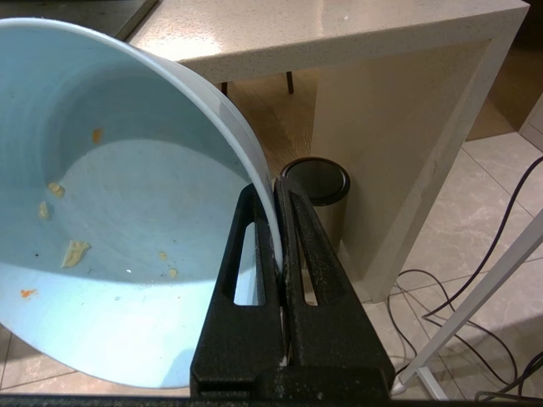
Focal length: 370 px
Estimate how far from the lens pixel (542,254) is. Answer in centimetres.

Approximately 124.5 centimetres.

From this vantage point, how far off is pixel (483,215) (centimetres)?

Roughly 135.1 centimetres.

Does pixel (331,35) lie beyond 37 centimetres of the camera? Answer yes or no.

Yes.

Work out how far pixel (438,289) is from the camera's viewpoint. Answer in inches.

Roughly 45.6 inches.

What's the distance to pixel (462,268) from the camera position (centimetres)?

Depth: 121.0 centimetres.

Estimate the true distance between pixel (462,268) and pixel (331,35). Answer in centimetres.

My estimate is 100.7 centimetres.

